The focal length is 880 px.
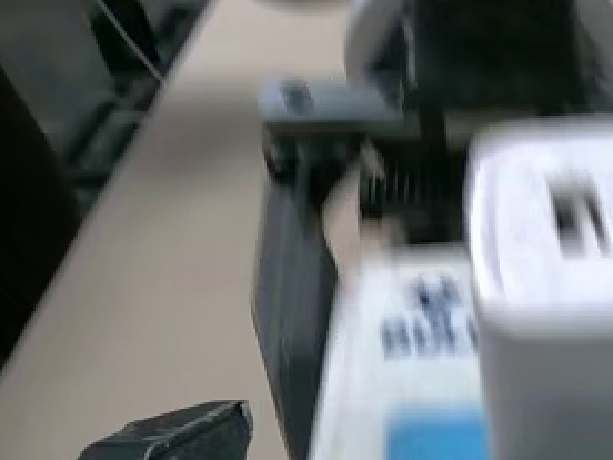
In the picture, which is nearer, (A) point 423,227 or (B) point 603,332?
(B) point 603,332

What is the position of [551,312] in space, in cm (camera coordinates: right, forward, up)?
(2.4, 8.3, -0.8)

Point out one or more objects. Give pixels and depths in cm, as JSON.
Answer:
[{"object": "charger", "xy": [587, 325], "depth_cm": 8.2}]

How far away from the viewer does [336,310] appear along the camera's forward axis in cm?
16.3

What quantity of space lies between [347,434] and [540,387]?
0.164 feet

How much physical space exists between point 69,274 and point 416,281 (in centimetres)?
14.0

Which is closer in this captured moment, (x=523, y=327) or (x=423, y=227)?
(x=523, y=327)

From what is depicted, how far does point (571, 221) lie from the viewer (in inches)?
3.71

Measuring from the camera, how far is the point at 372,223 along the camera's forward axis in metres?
0.190

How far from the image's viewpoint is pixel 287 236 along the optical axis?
17.5cm

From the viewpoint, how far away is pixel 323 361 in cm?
15.5

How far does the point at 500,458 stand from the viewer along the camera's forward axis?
0.305 feet

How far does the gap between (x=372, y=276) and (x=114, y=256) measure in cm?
13.0

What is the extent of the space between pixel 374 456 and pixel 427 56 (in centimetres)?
8.3

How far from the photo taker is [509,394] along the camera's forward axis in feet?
0.288

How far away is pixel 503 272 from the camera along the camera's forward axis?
0.089 m

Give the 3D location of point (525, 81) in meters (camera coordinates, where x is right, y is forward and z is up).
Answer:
(0.042, 0.167, 0.028)
